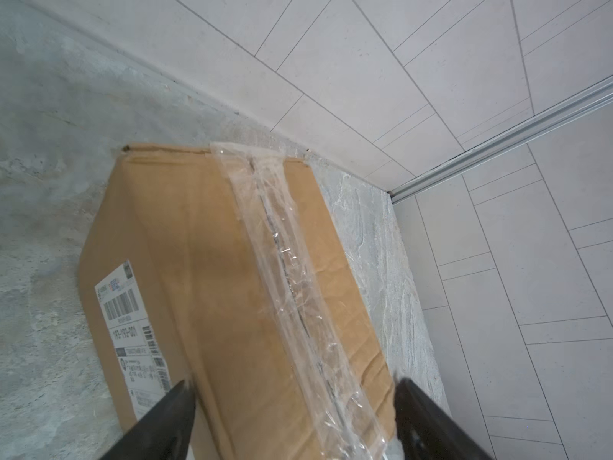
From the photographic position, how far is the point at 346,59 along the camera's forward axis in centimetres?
39.1

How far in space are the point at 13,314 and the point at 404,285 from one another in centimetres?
63.8

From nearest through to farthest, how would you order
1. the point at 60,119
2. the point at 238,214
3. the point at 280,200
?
1. the point at 238,214
2. the point at 280,200
3. the point at 60,119

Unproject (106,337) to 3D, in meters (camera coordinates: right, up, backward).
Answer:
(-0.133, -0.067, -0.160)

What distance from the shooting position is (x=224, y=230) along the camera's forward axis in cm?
12.5

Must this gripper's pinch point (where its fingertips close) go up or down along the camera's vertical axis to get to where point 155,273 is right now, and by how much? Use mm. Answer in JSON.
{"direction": "up", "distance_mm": 40}

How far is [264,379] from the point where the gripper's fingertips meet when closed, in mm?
23

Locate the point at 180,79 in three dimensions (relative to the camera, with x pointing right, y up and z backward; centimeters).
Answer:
(-17.4, 19.0, -35.3)

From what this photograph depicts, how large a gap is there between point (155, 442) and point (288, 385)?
2.49 inches

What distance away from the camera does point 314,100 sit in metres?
0.445

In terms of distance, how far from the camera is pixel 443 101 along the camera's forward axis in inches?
19.87

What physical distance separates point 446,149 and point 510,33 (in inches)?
10.51

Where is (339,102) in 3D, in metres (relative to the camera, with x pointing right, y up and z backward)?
(0.054, 0.204, -0.459)

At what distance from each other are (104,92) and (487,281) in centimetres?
78.1

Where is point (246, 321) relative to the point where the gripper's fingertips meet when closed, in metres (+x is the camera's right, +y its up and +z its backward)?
(-0.022, 0.017, -0.023)

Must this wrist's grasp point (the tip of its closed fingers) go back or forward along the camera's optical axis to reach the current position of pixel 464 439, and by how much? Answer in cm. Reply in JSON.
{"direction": "back", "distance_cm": 2.8}

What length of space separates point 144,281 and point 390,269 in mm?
565

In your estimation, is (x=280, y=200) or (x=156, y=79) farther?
(x=156, y=79)

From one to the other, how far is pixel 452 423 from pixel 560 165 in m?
0.726

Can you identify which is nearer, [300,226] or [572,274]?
[300,226]

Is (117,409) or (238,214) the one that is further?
(117,409)

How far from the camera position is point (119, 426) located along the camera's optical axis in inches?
7.14

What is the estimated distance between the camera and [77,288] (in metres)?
0.192

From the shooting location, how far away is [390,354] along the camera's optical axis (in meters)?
0.480

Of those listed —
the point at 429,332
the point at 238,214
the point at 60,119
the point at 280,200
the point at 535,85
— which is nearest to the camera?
the point at 238,214

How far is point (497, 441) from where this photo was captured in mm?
571

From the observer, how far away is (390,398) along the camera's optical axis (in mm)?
161
